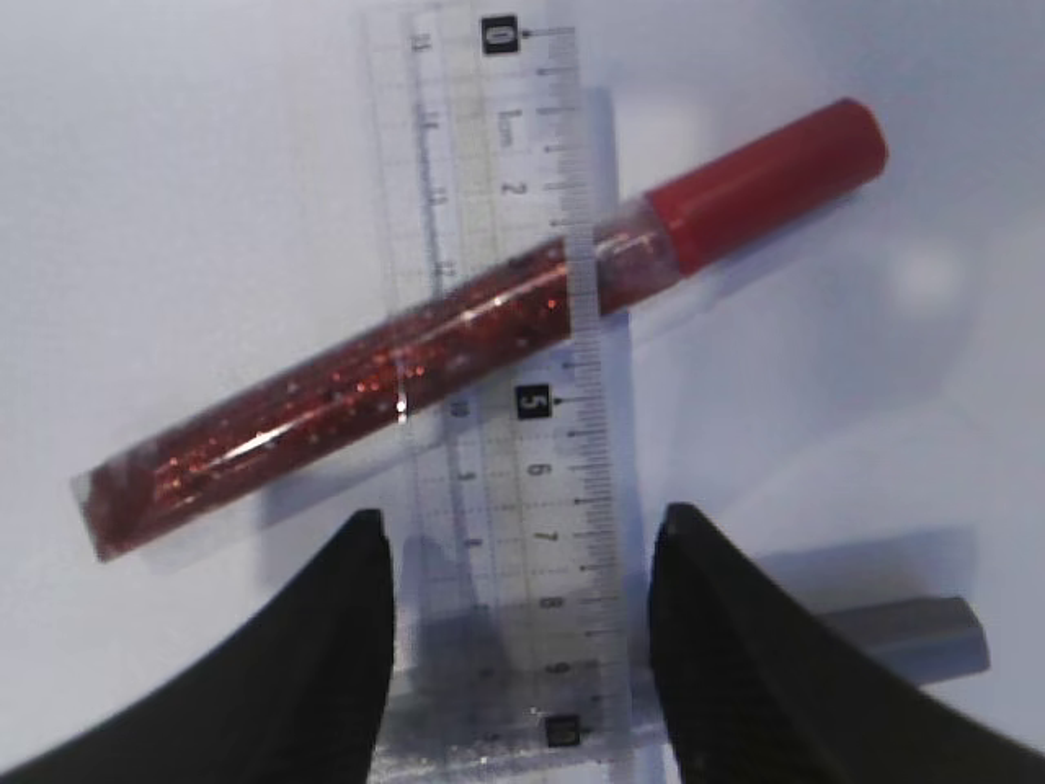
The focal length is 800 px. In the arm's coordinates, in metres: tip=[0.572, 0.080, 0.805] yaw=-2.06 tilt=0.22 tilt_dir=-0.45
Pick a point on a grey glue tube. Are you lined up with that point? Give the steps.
Grey glue tube: at (915, 632)
Spot straight below the gripper: (517, 521)
Gap right in the image ≈ 0.060 m
Gap up in the image ≈ -0.015 m
Image right, in the arm's axes = (cos(yaw), sin(yaw)) = (cos(-2.06), sin(-2.06)) = (-0.470, -0.883)
Image up, in the arm's axes = (-sin(yaw), cos(yaw)) = (0.883, -0.470)
Move = gap right × image right + gap up × image up = 0.060 × (-0.470, -0.883) + (-0.015) × (0.883, -0.470) = (-0.041, -0.046) m
New position = tip + move = (0.572, 0.080) + (-0.041, -0.046) = (0.531, 0.034) m
Distance to move = √((-0.041)² + (-0.046)²) = 0.062 m
Lined up (within 0.02 m)? 0.062 ≥ 0.02, so no
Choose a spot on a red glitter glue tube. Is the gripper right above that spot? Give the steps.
Red glitter glue tube: at (425, 351)
Spot straight below the gripper: (517, 521)
Gap right in the image ≈ -0.014 m
Gap up in the image ≈ 0.026 m
Image right, in the arm's axes = (cos(yaw), sin(yaw)) = (cos(-2.06), sin(-2.06)) = (-0.470, -0.883)
Image up, in the arm's axes = (-sin(yaw), cos(yaw)) = (0.883, -0.470)
Move = gap right × image right + gap up × image up = -0.014 × (-0.470, -0.883) + 0.026 × (0.883, -0.470) = (0.030, 0.000) m
New position = tip + move = (0.572, 0.080) + (0.030, 0.000) = (0.602, 0.080) m
Distance to move = √(0.030² + 0.000²) = 0.030 m
Lined up (within 0.02 m)? 0.030 ≥ 0.02, so no
